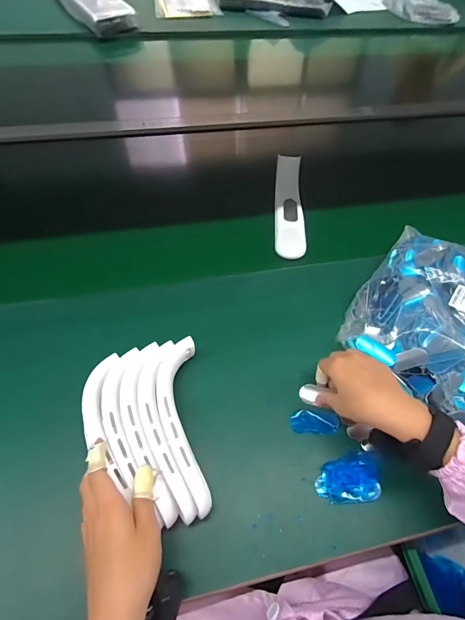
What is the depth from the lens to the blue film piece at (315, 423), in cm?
45.2
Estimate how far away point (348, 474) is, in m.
0.41
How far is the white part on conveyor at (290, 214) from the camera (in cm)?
62.4
